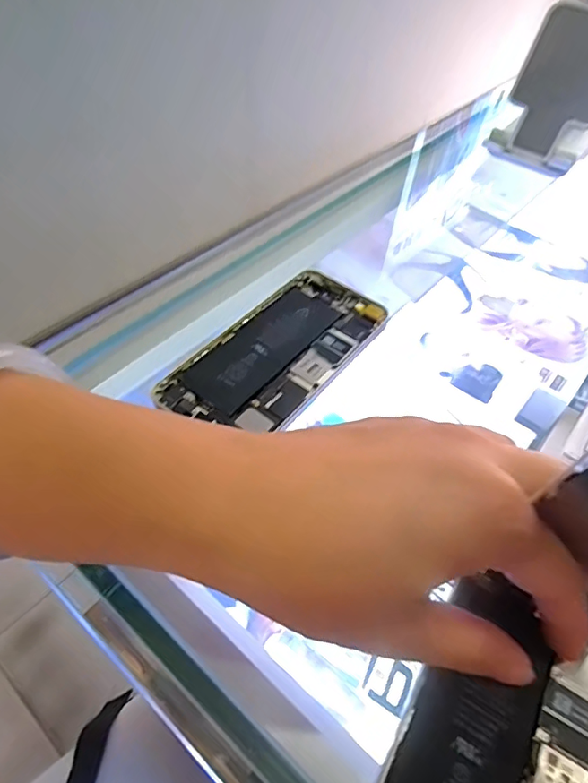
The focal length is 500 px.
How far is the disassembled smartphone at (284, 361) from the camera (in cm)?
25.5
